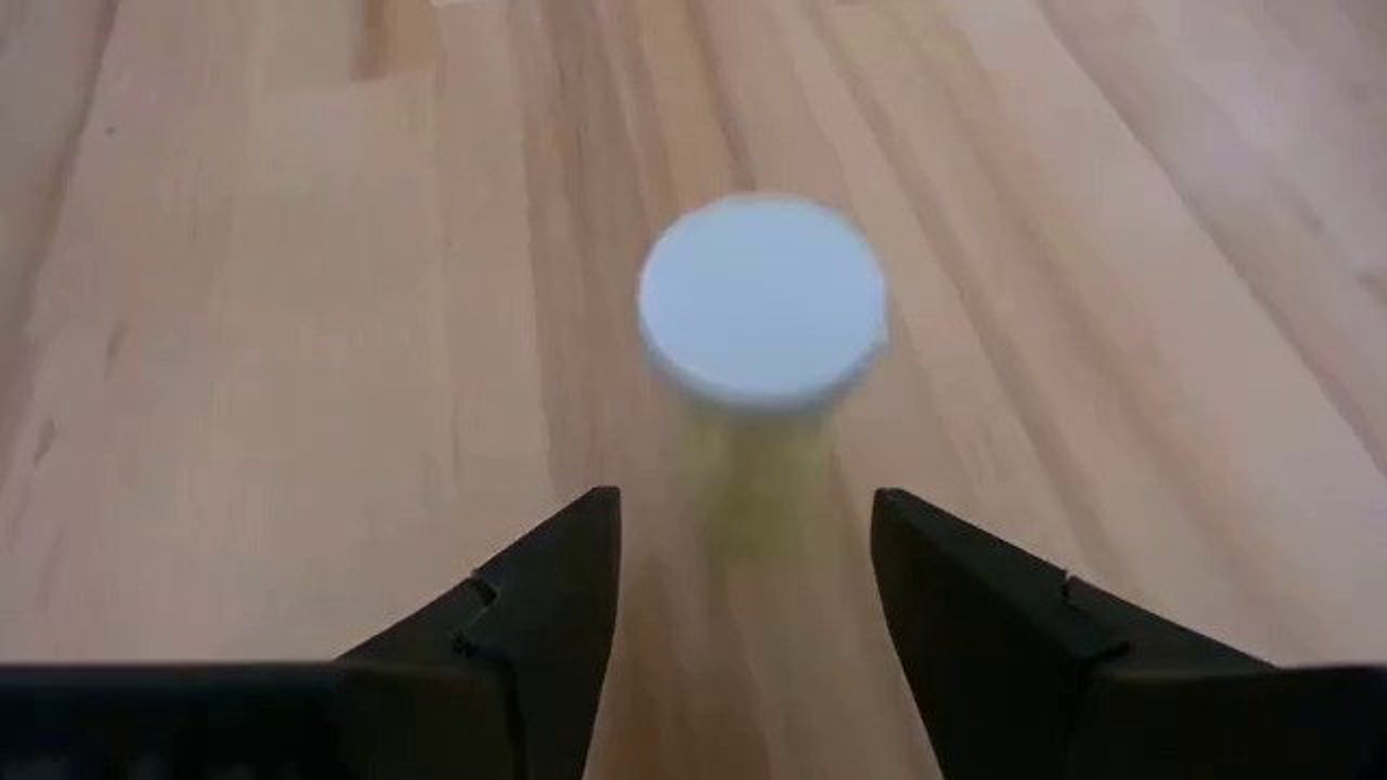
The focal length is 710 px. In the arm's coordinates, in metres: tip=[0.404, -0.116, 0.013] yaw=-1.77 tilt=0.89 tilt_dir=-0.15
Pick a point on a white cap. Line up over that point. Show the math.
White cap: at (763, 284)
Going straight down, the gripper lands at: (756, 514)
Error right in the image ≈ 0.000 m
Error up in the image ≈ 0.008 m
Image right, in the arm's axes = (cos(yaw), sin(yaw)) = (cos(-1.77), sin(-1.77)) = (-0.198, -0.980)
Image up, in the arm's axes = (-sin(yaw), cos(yaw)) = (0.980, -0.198)
Move = error right · image right + error up · image up = 0.000 · (-0.198, -0.980) + 0.008 · (0.980, -0.198) = (0.008, -0.002) m
New position = tip + move = (0.404, -0.116) + (0.008, -0.002) = (0.412, -0.118) m
Distance to move = √(0.008² + (-0.002)²) = 0.008 m
Lined up before the move (within 0.02 m)? 0.008 < 0.02, so yes
